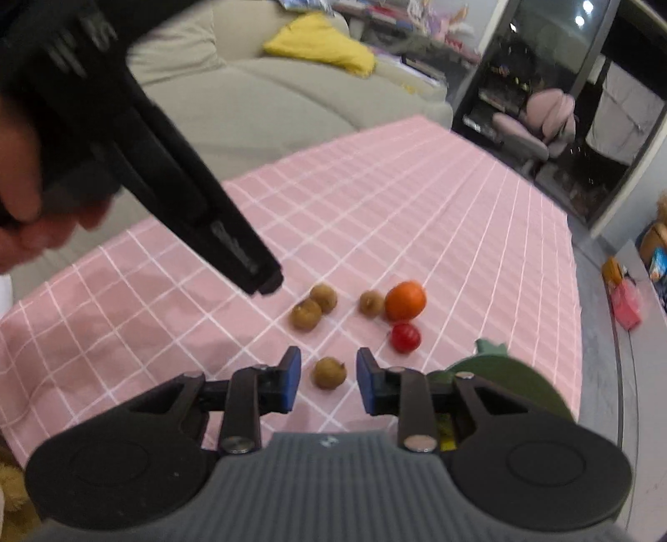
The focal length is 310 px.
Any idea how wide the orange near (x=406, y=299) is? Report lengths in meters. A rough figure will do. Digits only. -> 0.04
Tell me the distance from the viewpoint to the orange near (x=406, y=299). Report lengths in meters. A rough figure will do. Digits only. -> 0.30
